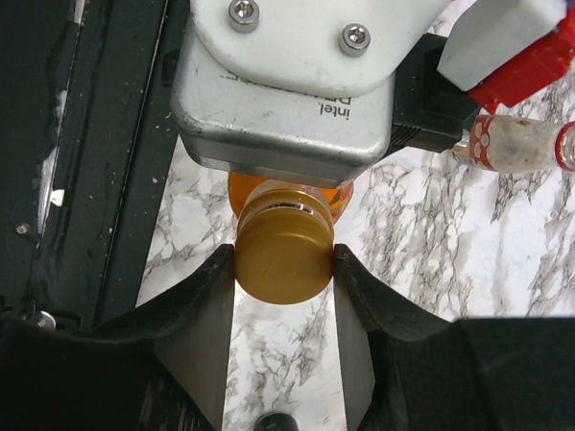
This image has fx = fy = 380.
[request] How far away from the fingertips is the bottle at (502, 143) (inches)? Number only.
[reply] 11.0
